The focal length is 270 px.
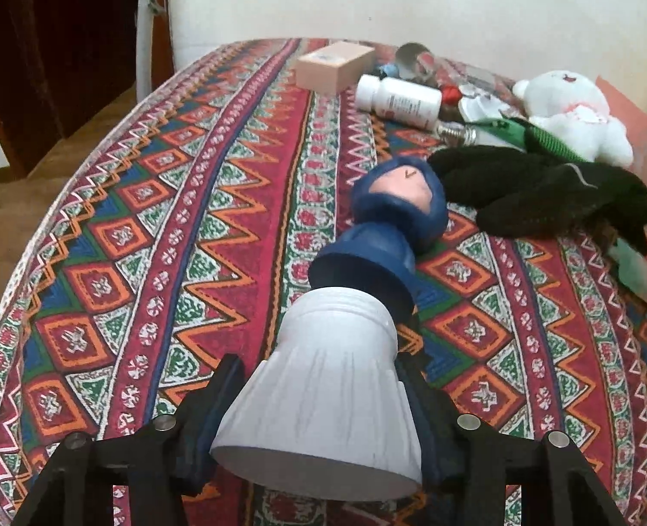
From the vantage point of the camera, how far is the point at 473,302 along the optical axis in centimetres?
14.2

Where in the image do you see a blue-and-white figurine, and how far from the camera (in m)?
(346,349), 0.087 m

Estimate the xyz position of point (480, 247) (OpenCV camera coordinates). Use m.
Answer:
(0.105, -0.010, 0.167)

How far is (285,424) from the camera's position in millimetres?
62

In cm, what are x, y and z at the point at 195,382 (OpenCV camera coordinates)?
(-5.6, 5.2, 10.5)

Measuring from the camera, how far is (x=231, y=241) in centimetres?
15.4

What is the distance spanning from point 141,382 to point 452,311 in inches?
6.27

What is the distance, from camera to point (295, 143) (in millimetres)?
219

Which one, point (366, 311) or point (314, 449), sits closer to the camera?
point (314, 449)

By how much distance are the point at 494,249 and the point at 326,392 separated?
15.8 centimetres

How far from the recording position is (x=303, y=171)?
197 millimetres

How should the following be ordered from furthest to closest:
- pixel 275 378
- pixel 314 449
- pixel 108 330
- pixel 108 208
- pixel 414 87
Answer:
pixel 414 87 > pixel 108 208 > pixel 108 330 > pixel 275 378 > pixel 314 449

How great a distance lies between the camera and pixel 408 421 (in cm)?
7.2

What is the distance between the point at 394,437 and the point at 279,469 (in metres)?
0.034

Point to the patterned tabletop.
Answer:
(156, 207)

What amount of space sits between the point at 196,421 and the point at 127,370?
0.214 feet

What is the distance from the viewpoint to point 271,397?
7.1 centimetres

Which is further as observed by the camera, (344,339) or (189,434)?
(344,339)

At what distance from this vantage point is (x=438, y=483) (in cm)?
5.2
